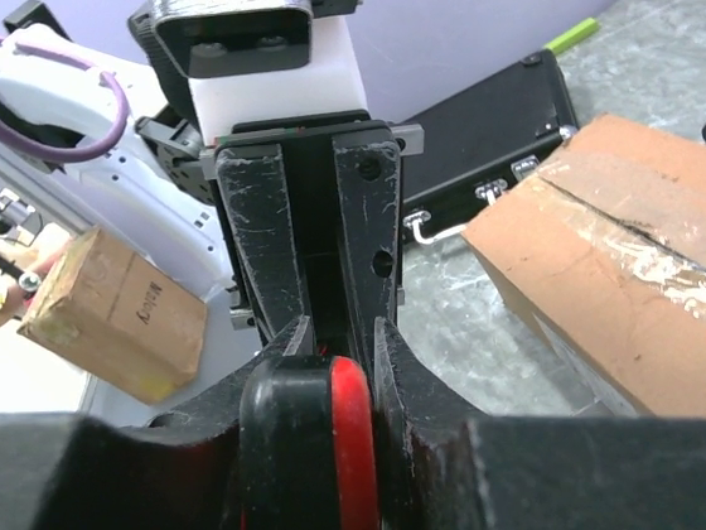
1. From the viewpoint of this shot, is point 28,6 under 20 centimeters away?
No.
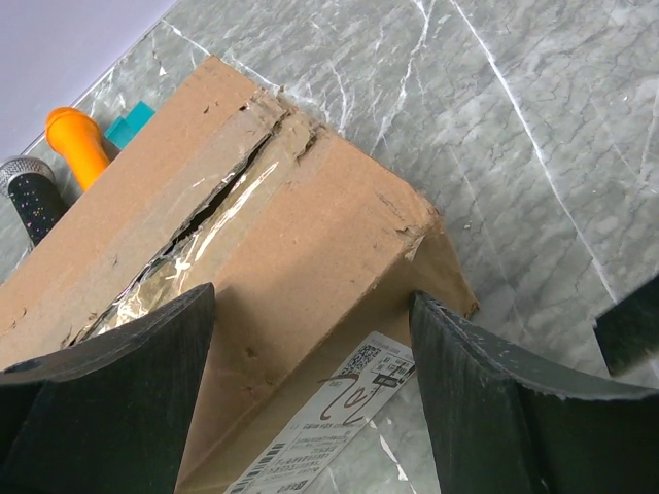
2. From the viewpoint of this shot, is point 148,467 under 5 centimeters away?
No.
